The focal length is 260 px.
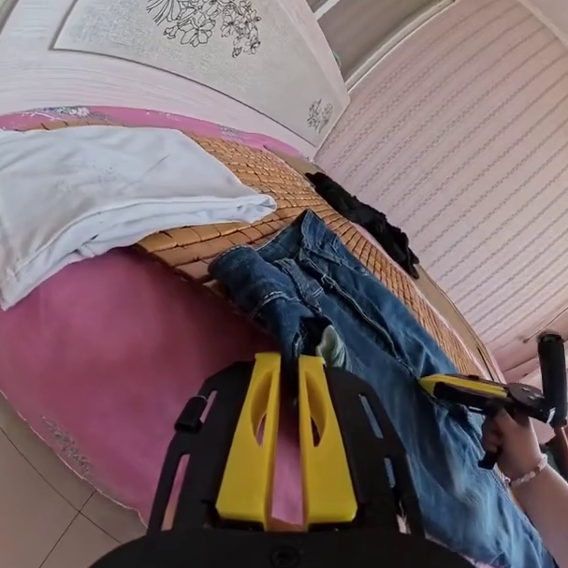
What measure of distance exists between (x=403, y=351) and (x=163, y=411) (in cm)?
42.8

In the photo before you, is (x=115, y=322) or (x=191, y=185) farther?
(x=191, y=185)

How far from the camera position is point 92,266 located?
0.228 metres

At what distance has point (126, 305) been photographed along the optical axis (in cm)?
22.6

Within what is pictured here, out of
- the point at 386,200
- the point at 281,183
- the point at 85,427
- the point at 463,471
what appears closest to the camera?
the point at 85,427

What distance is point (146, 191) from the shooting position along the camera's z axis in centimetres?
29.7

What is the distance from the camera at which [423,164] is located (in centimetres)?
218.2

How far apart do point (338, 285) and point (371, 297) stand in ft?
0.321

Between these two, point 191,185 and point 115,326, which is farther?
point 191,185

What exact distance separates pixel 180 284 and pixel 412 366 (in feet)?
1.382

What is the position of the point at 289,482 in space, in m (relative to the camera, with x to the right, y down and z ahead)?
(0.004, 0.174, 0.189)

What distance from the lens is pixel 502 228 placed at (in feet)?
6.804

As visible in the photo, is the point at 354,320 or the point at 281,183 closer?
the point at 354,320

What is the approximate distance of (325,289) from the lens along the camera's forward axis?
43.2 centimetres

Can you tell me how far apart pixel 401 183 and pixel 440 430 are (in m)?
2.451

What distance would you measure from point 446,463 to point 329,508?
42.7cm

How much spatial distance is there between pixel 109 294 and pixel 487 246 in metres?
2.963

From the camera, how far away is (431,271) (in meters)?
2.487

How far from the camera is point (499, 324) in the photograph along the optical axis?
2345 mm

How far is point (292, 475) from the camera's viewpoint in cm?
19.3

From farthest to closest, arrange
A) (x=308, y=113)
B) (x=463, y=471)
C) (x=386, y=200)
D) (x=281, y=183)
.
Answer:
(x=386, y=200) > (x=308, y=113) > (x=281, y=183) > (x=463, y=471)

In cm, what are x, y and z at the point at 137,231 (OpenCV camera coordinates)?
(-15.8, -6.3, 26.5)

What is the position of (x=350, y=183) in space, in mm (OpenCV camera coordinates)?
(622, -988, 2473)
